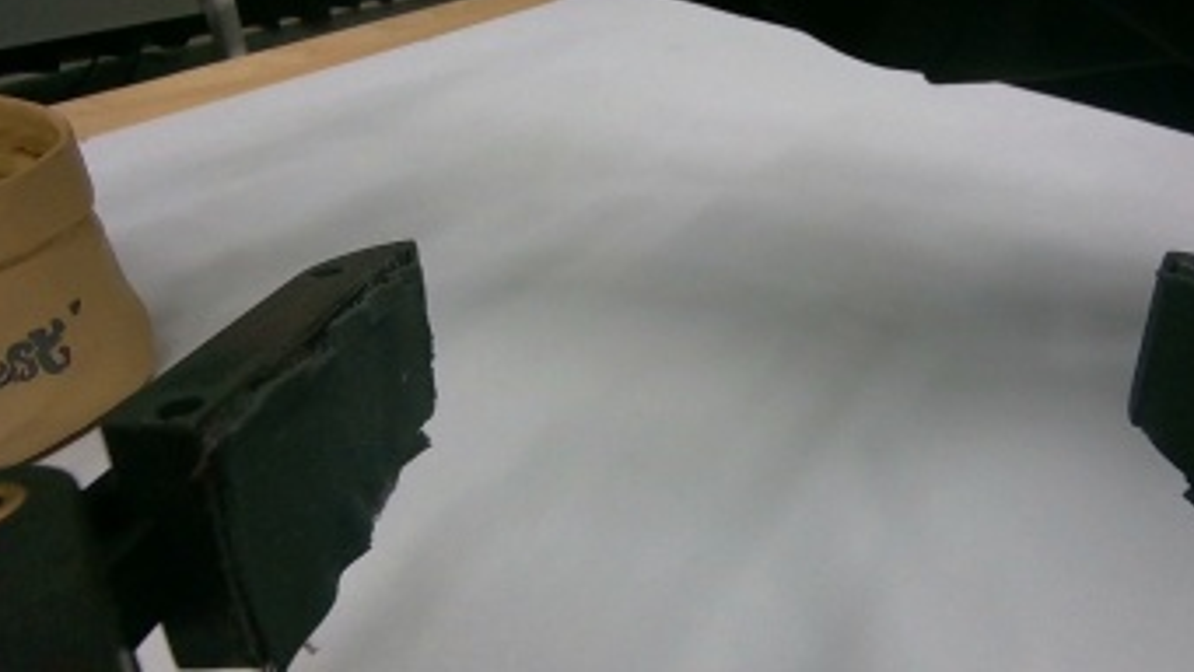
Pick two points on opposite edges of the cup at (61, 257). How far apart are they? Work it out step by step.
Actual span ≈ 8.6 cm
Edges: (61, 117), (61, 442)
Span in pixels = 442 - 117 = 325 px
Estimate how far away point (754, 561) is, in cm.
19.5
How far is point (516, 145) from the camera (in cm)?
37.8
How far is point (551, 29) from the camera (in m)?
0.527
